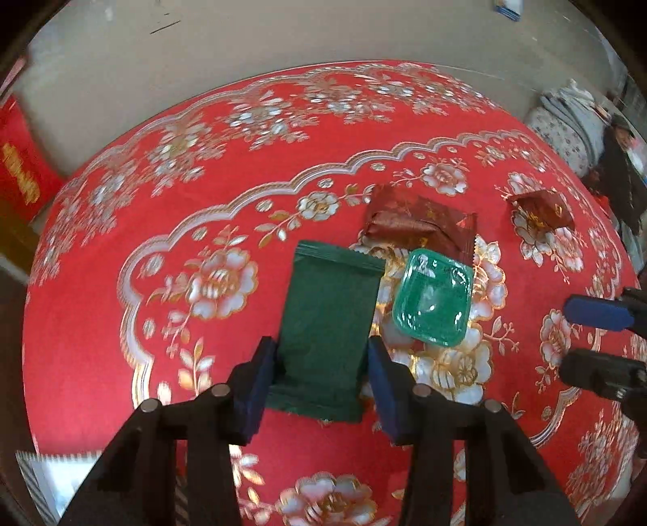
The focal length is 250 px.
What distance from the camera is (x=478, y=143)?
221 mm

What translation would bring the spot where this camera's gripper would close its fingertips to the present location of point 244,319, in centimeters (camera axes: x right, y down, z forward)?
(-4.3, -1.2, 0.6)

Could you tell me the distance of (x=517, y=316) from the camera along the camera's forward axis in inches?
5.19

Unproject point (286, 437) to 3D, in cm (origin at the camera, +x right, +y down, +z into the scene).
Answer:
(-1.7, 8.1, 10.8)

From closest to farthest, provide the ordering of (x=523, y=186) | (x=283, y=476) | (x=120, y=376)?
(x=283, y=476)
(x=120, y=376)
(x=523, y=186)

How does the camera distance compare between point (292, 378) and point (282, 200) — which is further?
point (282, 200)

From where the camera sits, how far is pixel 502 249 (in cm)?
15.5

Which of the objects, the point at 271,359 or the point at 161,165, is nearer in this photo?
the point at 271,359

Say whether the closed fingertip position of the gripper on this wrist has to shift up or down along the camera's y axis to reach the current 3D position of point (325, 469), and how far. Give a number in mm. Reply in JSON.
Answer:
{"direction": "down", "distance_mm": 63}

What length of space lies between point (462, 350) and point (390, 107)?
0.282 metres

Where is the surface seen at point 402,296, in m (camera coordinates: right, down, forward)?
(0.043, 0.009, 0.123)

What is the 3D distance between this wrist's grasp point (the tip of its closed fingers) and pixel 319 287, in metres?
0.030

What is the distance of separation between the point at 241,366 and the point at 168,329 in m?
0.074

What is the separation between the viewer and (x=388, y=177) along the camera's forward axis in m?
0.186

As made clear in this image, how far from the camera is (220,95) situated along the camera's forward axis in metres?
0.285

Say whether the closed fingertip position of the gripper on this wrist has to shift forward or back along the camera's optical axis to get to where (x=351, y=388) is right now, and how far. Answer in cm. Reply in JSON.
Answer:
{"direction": "back", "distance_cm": 1.8}

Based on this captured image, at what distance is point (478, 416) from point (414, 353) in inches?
2.57

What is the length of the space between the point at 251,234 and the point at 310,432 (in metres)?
0.128

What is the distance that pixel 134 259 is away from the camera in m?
0.157

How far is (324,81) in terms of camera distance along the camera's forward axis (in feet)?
0.953

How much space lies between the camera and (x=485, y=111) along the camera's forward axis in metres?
0.271

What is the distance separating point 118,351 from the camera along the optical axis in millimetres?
125

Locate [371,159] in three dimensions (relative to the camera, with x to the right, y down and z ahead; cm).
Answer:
(4.6, -10.4, 19.6)

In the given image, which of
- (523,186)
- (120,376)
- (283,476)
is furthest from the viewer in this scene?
(523,186)

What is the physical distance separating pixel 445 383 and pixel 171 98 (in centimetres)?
51.3

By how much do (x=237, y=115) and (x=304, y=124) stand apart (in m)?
0.094

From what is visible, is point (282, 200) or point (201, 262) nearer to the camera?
point (201, 262)
